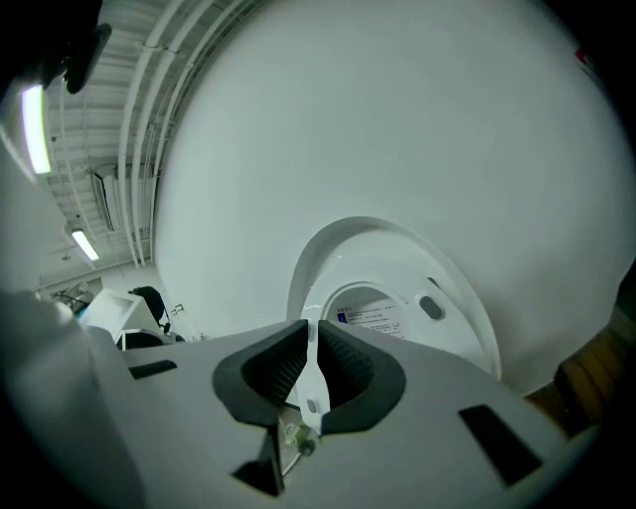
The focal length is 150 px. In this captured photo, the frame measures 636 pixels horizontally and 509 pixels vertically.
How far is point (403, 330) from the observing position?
10.13 inches

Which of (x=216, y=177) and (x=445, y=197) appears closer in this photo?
(x=445, y=197)

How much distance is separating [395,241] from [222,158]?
2.321 feet

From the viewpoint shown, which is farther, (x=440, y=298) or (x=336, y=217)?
(x=336, y=217)

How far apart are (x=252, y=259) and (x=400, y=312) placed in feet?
1.425

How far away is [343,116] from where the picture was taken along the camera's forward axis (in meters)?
0.276

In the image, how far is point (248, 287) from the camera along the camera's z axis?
1.618 ft

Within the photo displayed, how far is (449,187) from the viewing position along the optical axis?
21.5 cm

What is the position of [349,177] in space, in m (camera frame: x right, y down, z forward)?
(0.072, -0.161, 0.299)

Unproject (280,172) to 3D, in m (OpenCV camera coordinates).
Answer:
(-0.095, -0.219, 0.380)

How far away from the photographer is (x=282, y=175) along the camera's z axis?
1.242 ft

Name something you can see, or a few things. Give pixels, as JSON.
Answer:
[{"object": "seat", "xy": [459, 333]}]

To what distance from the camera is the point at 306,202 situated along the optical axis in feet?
1.169

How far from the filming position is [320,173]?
0.327m

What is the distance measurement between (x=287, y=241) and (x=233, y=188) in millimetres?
320

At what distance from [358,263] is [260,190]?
0.352m

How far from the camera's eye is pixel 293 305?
350 mm
